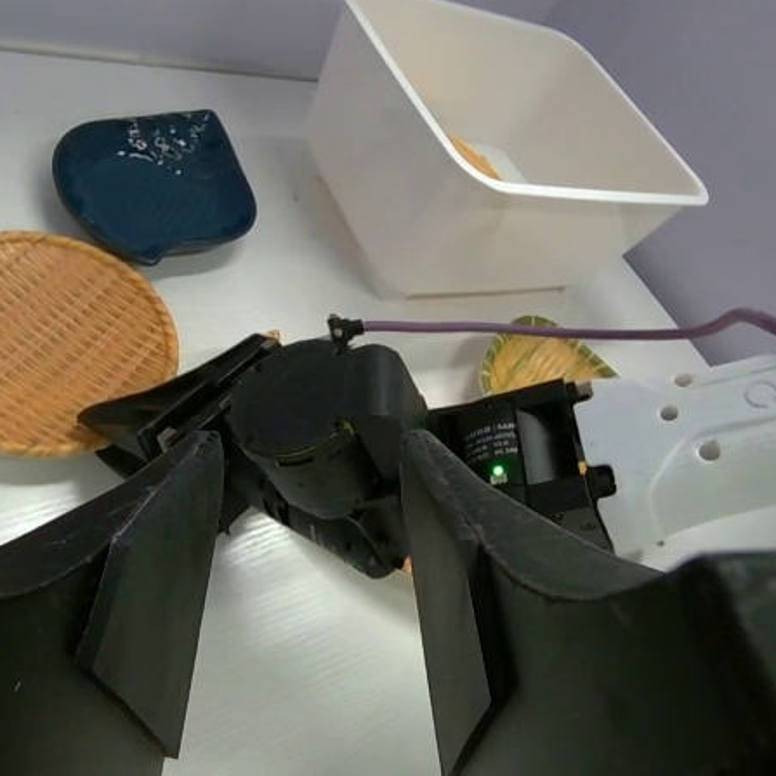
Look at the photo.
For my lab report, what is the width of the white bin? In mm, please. I'd say 350 mm.
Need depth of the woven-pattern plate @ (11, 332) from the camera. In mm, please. I'd say 435 mm.
